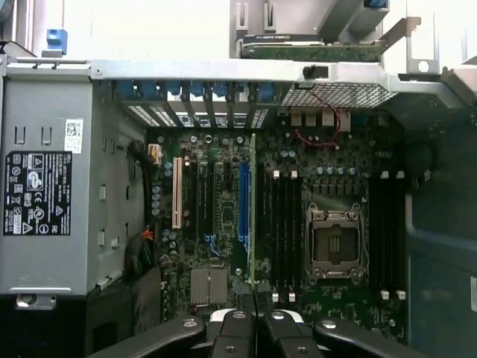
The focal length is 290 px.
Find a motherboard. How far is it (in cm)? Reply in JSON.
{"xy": [285, 209], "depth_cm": 36.9}
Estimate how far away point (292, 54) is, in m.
0.332
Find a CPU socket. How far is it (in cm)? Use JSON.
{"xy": [335, 236], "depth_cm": 36.8}
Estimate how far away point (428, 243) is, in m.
0.333
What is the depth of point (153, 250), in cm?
34.2
